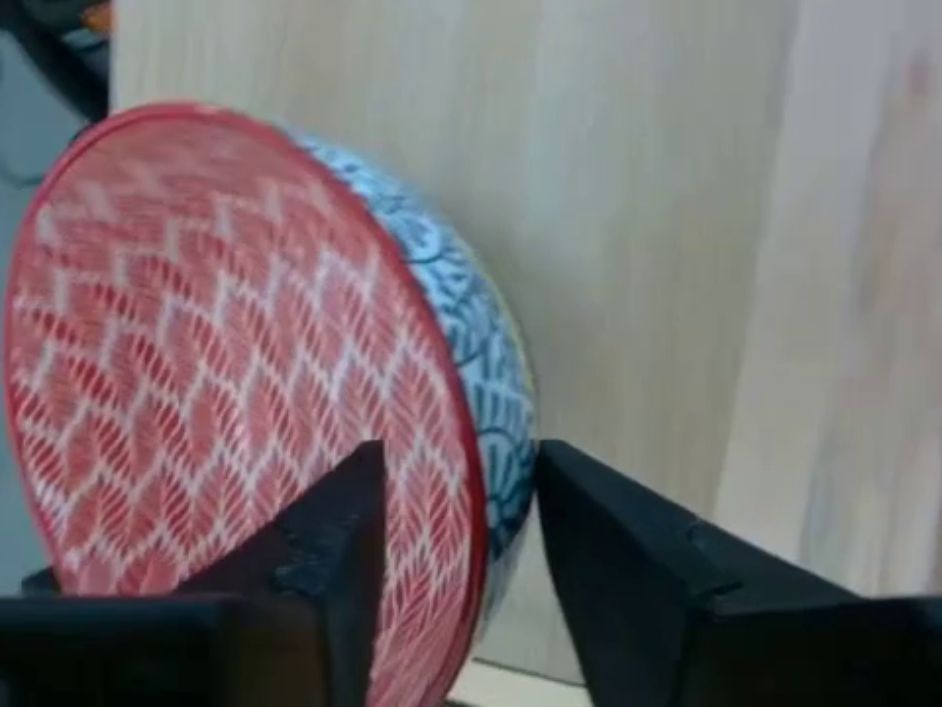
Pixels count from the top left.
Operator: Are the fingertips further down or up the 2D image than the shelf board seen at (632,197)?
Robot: down
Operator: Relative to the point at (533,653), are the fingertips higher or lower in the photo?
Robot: higher
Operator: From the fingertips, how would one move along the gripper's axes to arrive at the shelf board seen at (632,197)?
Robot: 5.7 cm to the right, 3.7 cm up, 9.5 cm forward
